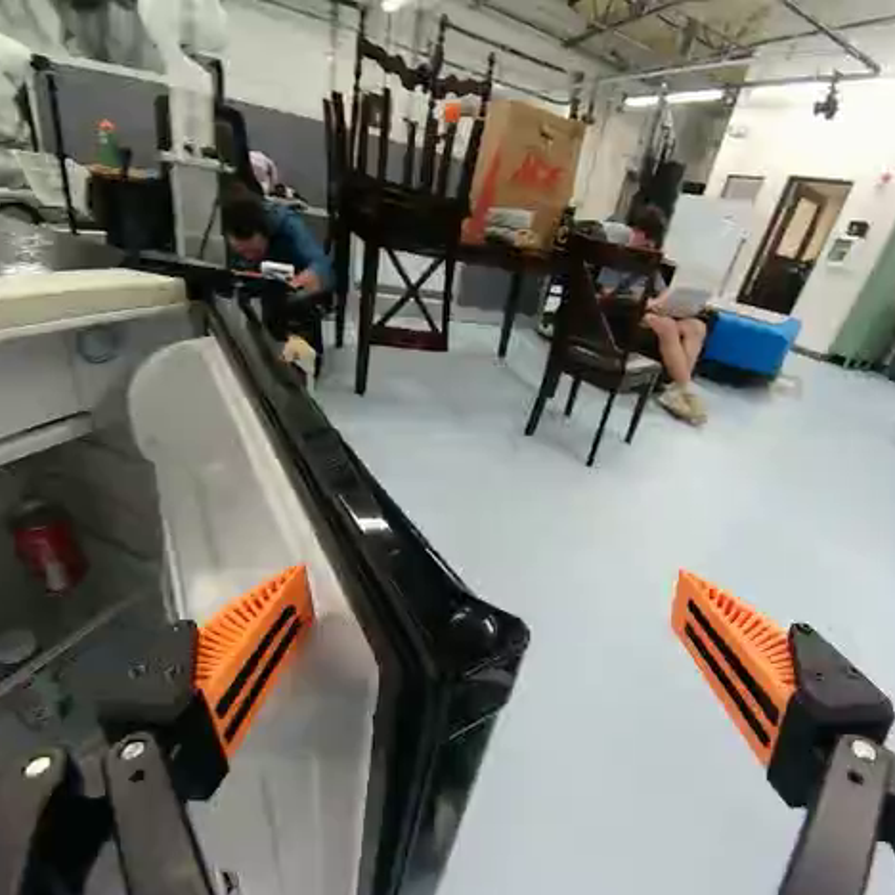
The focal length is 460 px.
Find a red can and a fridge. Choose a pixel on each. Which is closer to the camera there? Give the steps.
Red can: at (44, 540), depth ≈ 52.0 cm
Fridge: at (41, 371), depth ≈ 40.4 cm
Depths: 40.4 < 52.0
Answer: fridge
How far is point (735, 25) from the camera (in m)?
5.480
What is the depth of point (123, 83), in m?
2.366
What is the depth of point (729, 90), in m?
6.046
